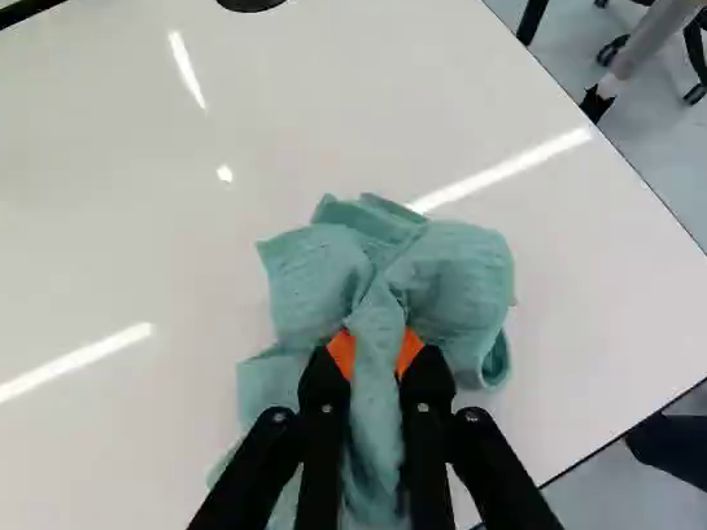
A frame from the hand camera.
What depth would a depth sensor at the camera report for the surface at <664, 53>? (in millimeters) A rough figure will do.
1324 mm
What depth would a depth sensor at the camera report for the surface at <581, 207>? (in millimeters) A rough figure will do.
229 mm
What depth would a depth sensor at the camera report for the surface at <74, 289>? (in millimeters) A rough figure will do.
233 mm
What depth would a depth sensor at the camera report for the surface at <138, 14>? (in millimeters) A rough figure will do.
338 mm
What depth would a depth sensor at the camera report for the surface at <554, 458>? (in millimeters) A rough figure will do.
173 mm
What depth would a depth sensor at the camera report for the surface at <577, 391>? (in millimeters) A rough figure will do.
185 mm
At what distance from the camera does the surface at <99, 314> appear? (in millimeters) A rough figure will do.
226 mm
